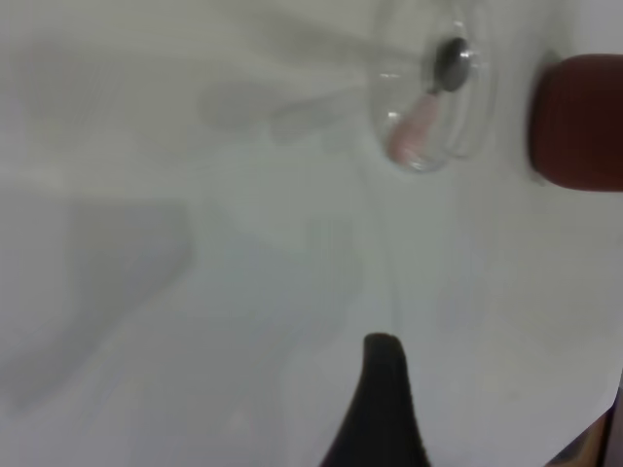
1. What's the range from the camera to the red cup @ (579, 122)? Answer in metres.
The depth of the red cup @ (579, 122) is 0.382 metres.
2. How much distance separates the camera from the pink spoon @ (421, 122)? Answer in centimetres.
The distance between the lens and the pink spoon @ (421, 122) is 29.5 centimetres.
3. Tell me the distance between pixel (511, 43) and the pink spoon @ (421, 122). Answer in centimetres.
The distance separating pixel (511, 43) and the pink spoon @ (421, 122) is roughly 11.0 centimetres.
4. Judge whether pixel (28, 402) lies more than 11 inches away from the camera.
No.
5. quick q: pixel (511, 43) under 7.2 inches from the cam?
No.
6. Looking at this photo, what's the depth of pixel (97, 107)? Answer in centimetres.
Pixel (97, 107) sits 16.3 centimetres from the camera.
